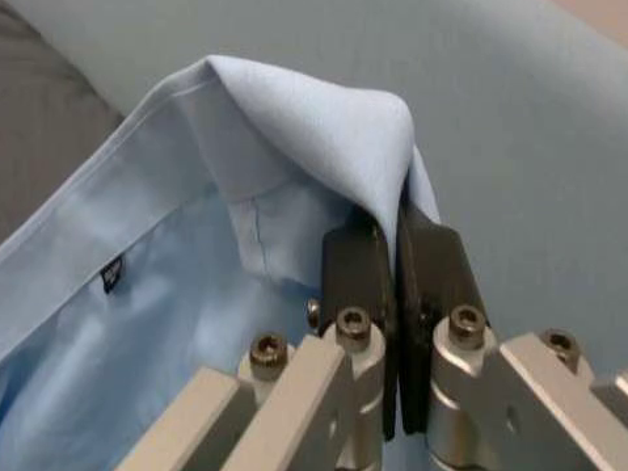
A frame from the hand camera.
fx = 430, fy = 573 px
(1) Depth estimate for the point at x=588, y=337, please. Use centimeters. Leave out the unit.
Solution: 47.0
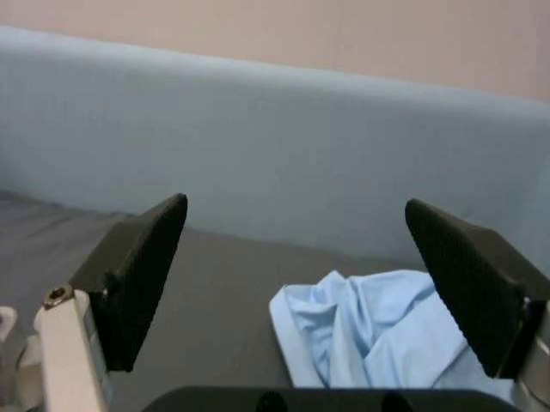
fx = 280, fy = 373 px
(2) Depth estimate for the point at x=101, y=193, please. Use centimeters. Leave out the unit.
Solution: 83.0
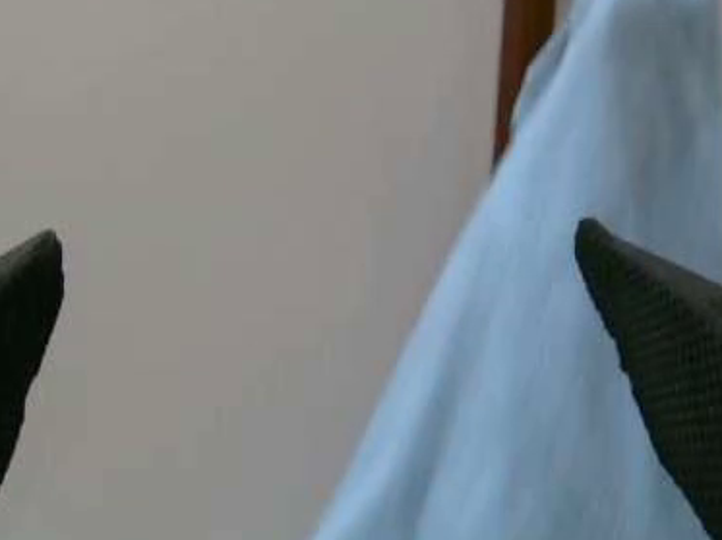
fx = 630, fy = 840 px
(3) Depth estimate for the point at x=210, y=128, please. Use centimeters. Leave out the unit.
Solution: 68.2
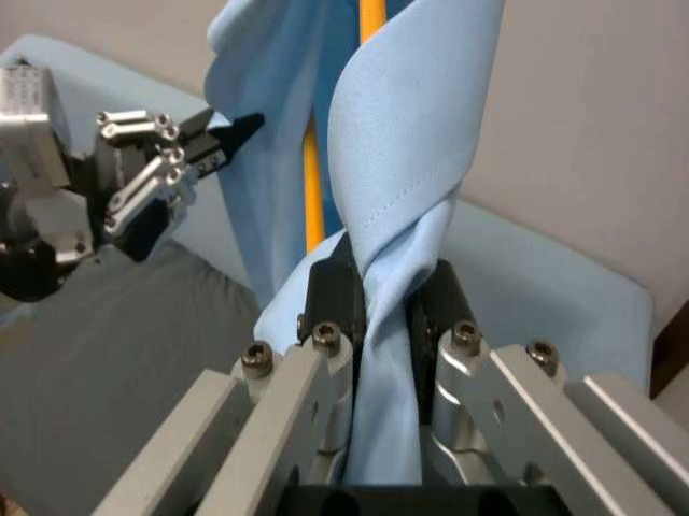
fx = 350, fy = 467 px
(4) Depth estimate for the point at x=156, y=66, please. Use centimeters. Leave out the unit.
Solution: 106.1
